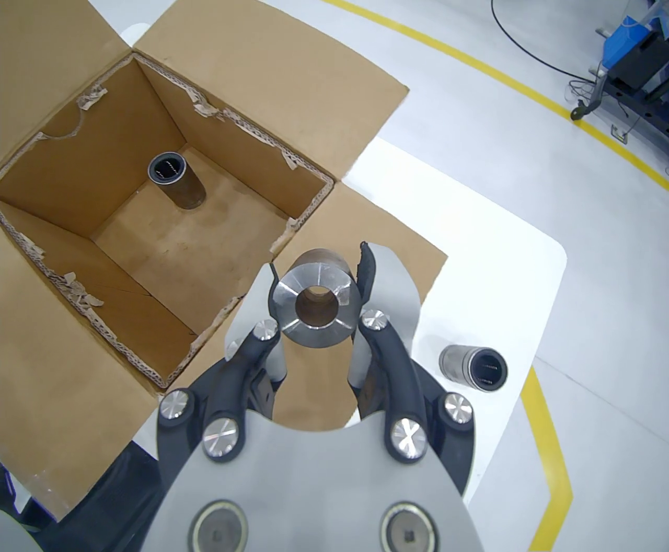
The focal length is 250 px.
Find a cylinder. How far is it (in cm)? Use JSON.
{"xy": [170, 171], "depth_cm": 34.7}
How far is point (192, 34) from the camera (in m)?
0.26
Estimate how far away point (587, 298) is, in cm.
104.5
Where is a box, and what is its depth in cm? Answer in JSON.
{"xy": [119, 286], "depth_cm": 29.4}
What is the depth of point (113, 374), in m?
0.18
